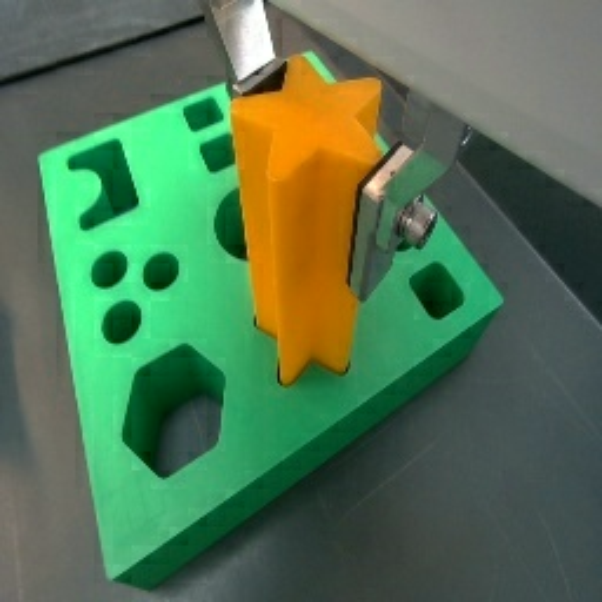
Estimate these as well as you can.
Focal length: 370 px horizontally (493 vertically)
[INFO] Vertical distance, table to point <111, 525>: 5.1 cm
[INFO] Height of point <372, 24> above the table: 18.8 cm
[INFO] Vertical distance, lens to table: 22.8 cm
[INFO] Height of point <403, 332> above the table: 4.9 cm
